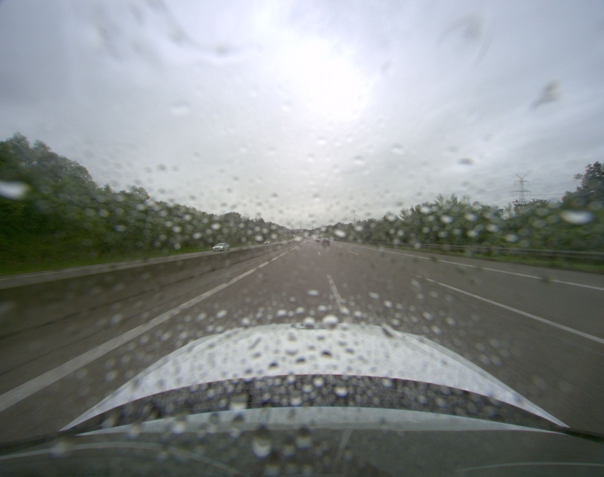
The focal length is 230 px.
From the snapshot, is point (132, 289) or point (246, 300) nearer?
point (246, 300)

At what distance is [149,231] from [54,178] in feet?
88.1

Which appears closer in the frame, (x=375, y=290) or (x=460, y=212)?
(x=375, y=290)

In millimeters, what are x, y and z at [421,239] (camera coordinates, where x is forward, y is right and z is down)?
(32129, 16368, 256)

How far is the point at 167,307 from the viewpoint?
5.25m

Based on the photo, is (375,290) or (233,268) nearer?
(375,290)

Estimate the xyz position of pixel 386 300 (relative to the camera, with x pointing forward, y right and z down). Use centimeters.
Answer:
(547, 193, 152)

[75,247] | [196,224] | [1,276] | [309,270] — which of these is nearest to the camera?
[309,270]

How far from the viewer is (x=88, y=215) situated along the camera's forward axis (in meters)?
33.5

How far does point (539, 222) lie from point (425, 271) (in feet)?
46.3

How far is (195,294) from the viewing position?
6.37 m

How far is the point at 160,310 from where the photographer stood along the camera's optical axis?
198 inches

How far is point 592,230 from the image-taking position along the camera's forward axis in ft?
41.6

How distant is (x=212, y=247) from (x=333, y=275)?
55250 mm

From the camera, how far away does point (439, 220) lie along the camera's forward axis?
33.9m

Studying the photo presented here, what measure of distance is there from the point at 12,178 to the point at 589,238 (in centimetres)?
5981

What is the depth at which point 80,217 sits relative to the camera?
98.2ft

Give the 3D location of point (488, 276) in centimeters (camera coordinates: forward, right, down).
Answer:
(849, 685, 144)

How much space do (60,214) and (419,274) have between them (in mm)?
37927

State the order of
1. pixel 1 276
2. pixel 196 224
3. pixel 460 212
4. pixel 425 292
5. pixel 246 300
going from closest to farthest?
1. pixel 246 300
2. pixel 425 292
3. pixel 1 276
4. pixel 460 212
5. pixel 196 224

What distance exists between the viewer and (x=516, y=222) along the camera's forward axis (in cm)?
2194

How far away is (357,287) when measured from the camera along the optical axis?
22.8 ft

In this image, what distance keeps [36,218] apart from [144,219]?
37.4 feet
